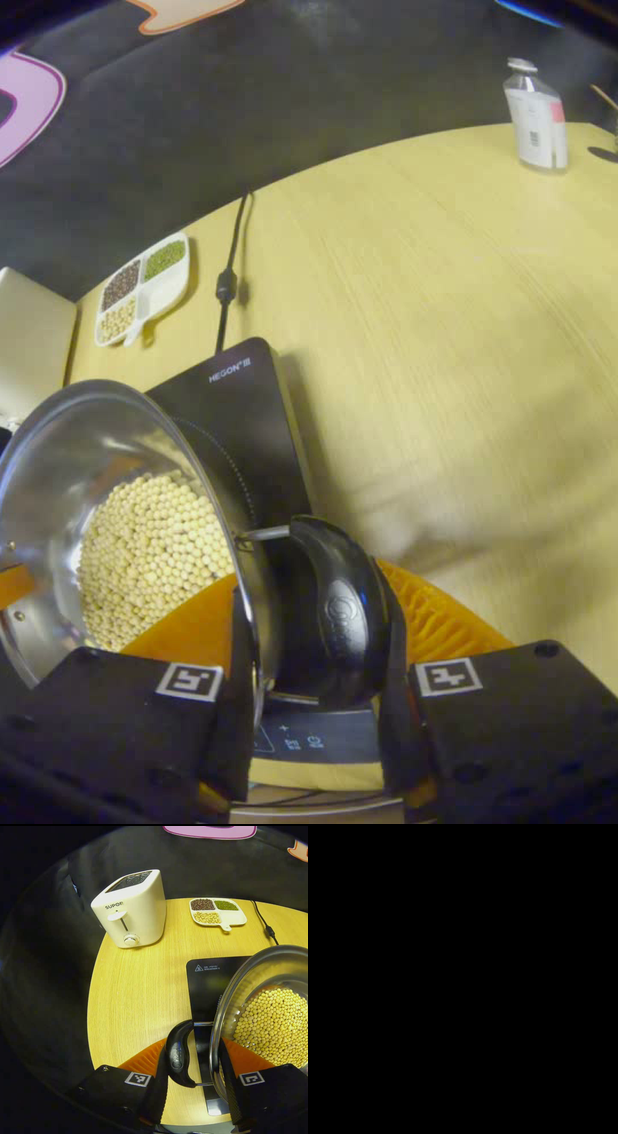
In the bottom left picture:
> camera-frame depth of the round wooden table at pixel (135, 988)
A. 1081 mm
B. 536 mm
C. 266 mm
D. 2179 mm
C. 266 mm
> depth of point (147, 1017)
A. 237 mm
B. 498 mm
A. 237 mm
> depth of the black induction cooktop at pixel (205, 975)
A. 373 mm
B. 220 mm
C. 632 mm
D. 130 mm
B. 220 mm
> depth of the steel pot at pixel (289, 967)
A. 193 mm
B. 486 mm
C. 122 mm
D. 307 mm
C. 122 mm
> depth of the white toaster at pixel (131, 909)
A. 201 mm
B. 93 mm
A. 201 mm
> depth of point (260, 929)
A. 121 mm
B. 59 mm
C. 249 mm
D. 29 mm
C. 249 mm
